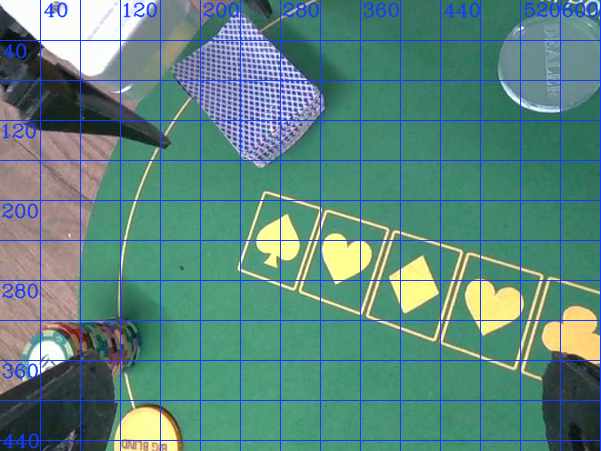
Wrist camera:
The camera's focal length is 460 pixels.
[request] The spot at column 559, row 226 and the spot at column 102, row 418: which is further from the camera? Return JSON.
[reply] {"result": "spot at column 559, row 226"}
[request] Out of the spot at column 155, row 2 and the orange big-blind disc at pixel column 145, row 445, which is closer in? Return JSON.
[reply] {"result": "spot at column 155, row 2"}
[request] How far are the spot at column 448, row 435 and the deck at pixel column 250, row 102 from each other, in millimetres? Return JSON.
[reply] {"result_mm": 230}
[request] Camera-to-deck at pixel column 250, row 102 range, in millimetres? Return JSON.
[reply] {"result_mm": 290}
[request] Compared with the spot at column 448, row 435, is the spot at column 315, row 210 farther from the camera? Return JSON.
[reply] {"result": true}
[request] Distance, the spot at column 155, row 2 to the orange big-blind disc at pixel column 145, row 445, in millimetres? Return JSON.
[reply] {"result_mm": 277}
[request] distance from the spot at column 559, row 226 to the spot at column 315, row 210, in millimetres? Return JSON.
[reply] {"result_mm": 144}
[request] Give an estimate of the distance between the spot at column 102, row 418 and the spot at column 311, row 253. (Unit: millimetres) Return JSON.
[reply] {"result_mm": 207}
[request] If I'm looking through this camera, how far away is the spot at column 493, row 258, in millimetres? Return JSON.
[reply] {"result_mm": 260}
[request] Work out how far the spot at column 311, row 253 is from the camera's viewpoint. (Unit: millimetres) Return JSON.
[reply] {"result_mm": 294}
